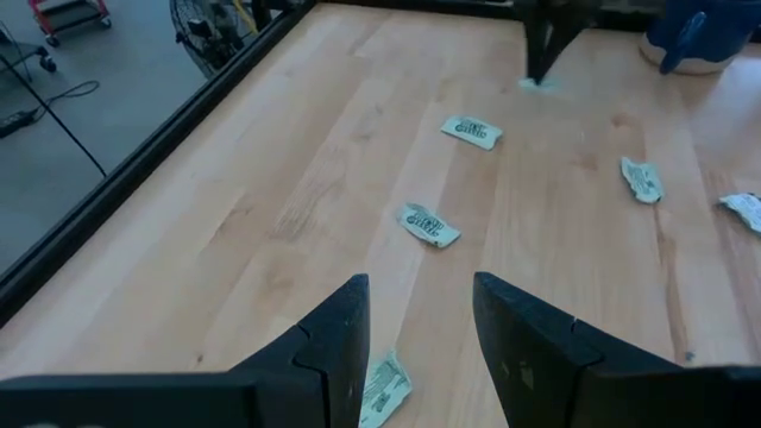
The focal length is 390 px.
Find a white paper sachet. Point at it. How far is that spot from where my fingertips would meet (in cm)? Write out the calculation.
Where the fingertips would meet: at (419, 285), depth ≈ 11.0 cm
White paper sachet: at (471, 130), depth ≈ 41.8 cm
Ahead = object depth - fingertip depth = 41.8 - 11.0 = 30.8 cm
Right of the fingertips ≈ 8.5 cm
Down from the fingertips ≈ -11.5 cm
Straight-line distance = √(ahead² + right² + down²) = √(30.8² + 8.5² + (-11.5)²) = 34.0 cm
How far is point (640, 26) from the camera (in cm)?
53.2
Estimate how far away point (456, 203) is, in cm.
35.8
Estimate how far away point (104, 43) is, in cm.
240.9
